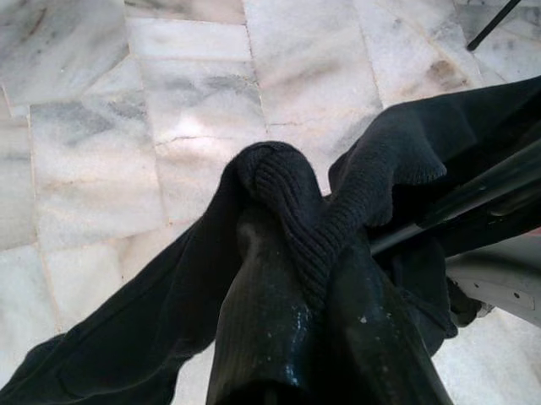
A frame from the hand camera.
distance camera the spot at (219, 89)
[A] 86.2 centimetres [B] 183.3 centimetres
A
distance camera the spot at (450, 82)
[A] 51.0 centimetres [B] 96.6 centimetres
B
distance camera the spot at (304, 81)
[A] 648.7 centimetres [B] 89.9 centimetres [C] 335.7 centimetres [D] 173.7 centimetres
B
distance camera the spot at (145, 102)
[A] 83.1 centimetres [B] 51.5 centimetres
A
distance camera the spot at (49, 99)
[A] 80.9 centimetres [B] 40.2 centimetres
A
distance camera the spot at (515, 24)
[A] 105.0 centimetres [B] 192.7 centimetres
A
